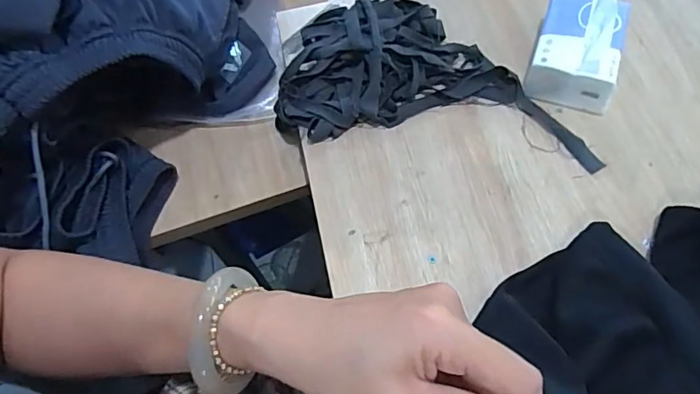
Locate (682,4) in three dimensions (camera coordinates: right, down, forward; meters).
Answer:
(0.408, -0.236, 0.617)

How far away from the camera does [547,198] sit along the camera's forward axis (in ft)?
1.672

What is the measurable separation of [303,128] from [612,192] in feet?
1.065

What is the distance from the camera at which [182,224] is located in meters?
0.583

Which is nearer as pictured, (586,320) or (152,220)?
(586,320)

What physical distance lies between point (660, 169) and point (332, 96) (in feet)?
1.135

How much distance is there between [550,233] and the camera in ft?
1.610

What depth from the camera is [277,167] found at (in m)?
0.608

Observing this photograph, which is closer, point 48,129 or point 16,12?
point 16,12

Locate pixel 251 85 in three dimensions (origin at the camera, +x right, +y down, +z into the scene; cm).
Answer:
(-12.3, -13.9, 65.7)

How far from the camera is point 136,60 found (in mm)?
496

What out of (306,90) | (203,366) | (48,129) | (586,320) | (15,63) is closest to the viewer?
(203,366)

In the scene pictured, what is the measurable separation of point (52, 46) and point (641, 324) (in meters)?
0.549

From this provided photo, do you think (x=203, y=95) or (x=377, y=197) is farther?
(x=203, y=95)

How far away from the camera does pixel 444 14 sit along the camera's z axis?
2.190 ft

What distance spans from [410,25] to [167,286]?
390 mm

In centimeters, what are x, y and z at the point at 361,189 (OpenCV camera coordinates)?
(1.3, -0.8, 53.4)

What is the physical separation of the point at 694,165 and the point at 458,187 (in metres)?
0.237

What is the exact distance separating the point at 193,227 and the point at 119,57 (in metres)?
0.192

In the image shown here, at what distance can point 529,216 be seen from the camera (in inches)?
19.71

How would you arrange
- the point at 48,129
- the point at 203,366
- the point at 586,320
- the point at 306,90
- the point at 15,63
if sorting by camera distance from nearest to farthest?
the point at 203,366 < the point at 586,320 < the point at 15,63 < the point at 48,129 < the point at 306,90

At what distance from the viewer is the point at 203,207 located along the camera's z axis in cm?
59.0

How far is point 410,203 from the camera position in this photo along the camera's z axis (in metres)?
0.522
